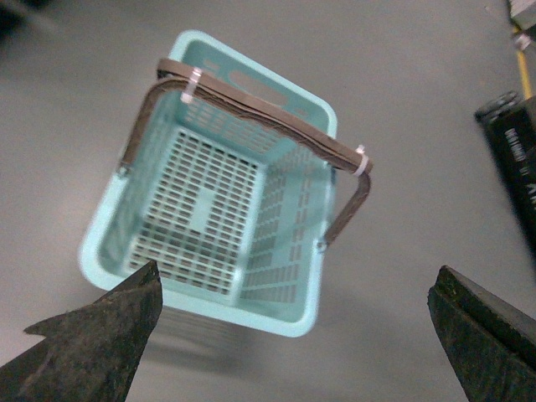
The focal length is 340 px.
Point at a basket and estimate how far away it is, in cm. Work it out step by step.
Pixel: (311, 302)
Opposite edges: (125, 149), (334, 238)
Span in pixels = sqrt((334 - 125)**2 + (238 - 149)**2) = 227 px
Physical span ~ 28.0 cm
Distance from the camera = focal length * physical span / span in pixels = 340 * 28.0 / 227 = 41.9 cm
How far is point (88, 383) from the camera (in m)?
0.071
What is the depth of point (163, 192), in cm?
58.1
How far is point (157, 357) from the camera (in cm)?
49.5
